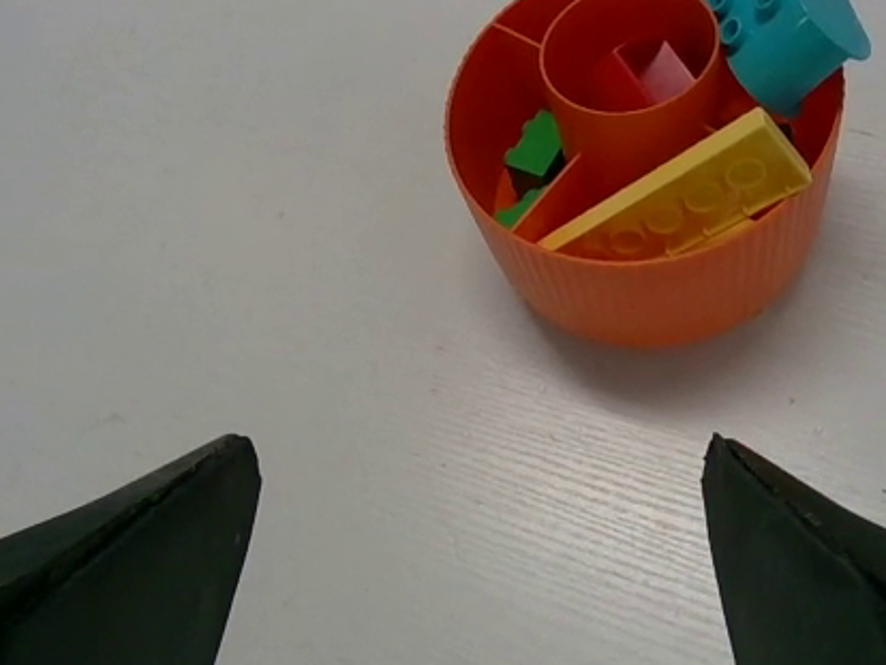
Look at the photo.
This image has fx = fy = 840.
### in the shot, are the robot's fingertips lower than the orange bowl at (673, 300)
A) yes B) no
A

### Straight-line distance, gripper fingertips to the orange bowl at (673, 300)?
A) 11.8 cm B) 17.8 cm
B

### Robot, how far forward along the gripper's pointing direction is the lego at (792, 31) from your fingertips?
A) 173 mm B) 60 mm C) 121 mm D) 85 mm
A

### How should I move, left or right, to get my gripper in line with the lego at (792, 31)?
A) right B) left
A

